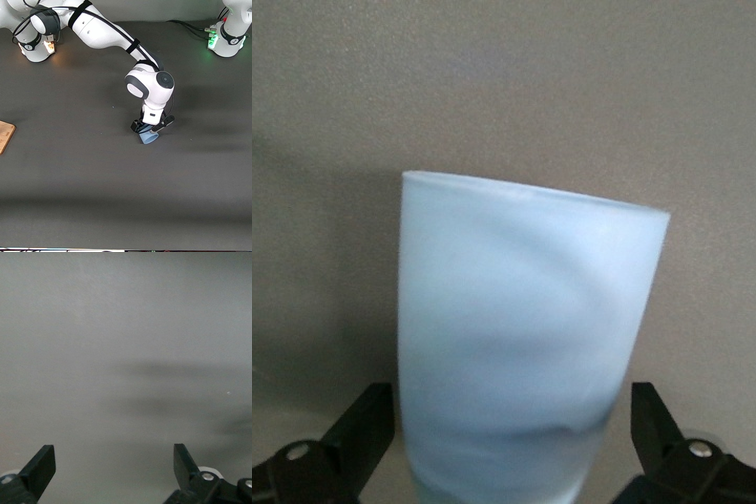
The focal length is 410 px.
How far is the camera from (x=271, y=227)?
0.144 m

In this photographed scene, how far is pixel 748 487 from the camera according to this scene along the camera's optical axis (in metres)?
0.093

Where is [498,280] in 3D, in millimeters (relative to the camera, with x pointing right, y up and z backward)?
(-1, -7, -108)

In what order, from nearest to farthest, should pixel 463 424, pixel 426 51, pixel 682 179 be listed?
pixel 463 424 → pixel 426 51 → pixel 682 179

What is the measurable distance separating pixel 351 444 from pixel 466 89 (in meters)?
0.123

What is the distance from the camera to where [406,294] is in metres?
0.123

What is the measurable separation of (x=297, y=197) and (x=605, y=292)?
0.356 ft

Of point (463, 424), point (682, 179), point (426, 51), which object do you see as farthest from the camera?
point (682, 179)

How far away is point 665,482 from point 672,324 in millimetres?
103

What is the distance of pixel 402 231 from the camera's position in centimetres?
12.3

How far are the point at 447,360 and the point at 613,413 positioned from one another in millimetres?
101

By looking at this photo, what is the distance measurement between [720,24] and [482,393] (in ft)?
0.566

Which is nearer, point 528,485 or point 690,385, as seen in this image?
point 528,485

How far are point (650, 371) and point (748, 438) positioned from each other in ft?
0.243

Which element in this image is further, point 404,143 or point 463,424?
point 404,143

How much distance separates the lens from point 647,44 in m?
0.159

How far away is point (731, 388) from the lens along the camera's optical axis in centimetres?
19.2

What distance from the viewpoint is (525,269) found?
0.107 metres

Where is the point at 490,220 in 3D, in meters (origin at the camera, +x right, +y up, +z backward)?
(-0.003, 0.008, -0.104)

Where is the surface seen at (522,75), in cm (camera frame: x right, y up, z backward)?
(0.7, 6.6, -15.2)

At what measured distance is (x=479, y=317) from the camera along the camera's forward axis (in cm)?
11.2

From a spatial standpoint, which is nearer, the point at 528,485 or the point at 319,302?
the point at 528,485

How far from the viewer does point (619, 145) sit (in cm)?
16.3
